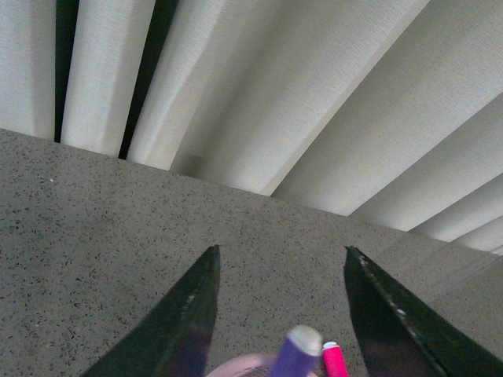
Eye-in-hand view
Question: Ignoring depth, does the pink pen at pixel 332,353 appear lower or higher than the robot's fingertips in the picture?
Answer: Lower.

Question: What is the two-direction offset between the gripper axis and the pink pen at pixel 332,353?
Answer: Right: 6.1 cm, down: 18.2 cm.

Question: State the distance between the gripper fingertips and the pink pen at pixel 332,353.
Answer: 20.9 cm.

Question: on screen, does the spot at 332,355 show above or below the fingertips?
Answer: Below.

